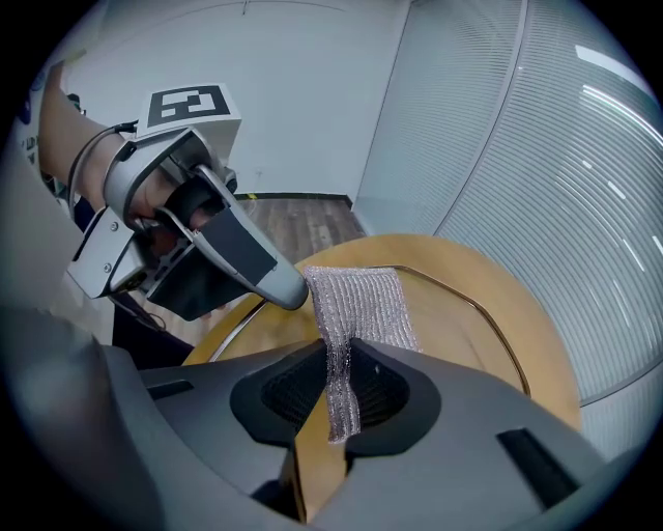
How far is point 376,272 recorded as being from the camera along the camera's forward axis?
0.132 metres

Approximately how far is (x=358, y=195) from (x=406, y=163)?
0.751 meters

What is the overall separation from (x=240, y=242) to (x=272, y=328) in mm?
120

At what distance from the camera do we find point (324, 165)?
1.522 m

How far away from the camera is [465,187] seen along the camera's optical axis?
59.6 cm

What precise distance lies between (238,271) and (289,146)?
5.862ft

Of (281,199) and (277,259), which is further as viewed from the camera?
(281,199)

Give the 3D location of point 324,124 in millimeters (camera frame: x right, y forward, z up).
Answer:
(-130, 1205, 1327)

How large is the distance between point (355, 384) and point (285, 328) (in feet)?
0.329

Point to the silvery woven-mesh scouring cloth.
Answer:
(356, 296)

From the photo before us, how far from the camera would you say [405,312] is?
125mm

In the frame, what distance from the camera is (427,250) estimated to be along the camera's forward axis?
1.043ft

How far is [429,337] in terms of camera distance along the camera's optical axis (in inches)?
7.18

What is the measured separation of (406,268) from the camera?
0.264 meters

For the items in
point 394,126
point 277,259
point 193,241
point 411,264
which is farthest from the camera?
point 394,126

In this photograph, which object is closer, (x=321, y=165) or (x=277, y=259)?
(x=277, y=259)

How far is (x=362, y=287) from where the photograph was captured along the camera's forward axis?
4.73 inches

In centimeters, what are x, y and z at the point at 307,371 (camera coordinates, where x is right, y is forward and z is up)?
(-1.8, 7.8, -6.1)
